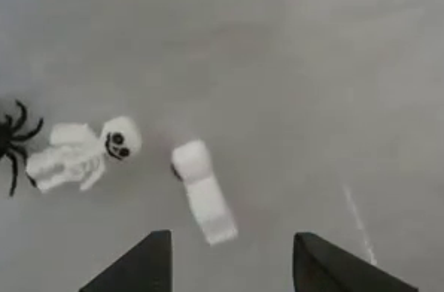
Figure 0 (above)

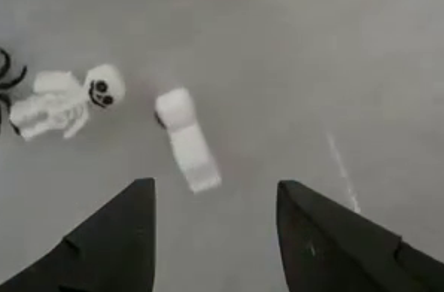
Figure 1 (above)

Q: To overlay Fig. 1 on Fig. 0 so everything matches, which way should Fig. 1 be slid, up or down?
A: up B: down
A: B
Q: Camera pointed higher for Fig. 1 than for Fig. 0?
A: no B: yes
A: A
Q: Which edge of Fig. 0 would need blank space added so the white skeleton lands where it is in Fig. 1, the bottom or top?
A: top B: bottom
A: B
